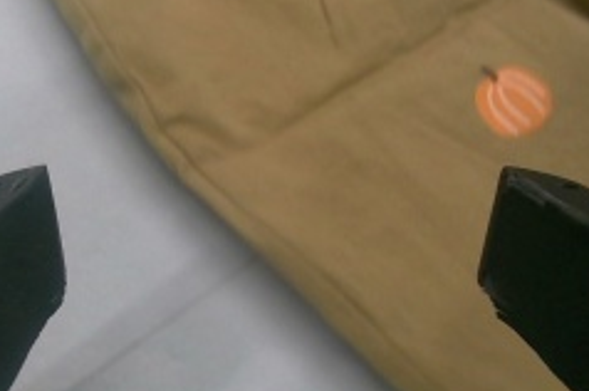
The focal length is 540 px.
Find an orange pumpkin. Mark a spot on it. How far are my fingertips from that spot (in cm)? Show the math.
Where the fingertips would meet: pixel (259, 224), depth ~ 10.8 cm
Orange pumpkin: pixel (513, 100), depth ~ 17.1 cm
Ahead = object depth - fingertip depth = 17.1 - 10.8 = 6.3 cm
Right of the fingertips ~ 8.5 cm
Down from the fingertips ~ -4.3 cm
Total distance = sqrt(ahead**2 + right**2 + down**2) = sqrt(6.3**2 + 8.5**2 + (-4.3)**2) = 11.4 cm
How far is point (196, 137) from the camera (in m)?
0.16
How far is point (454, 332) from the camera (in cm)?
14.3
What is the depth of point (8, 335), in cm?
8.2
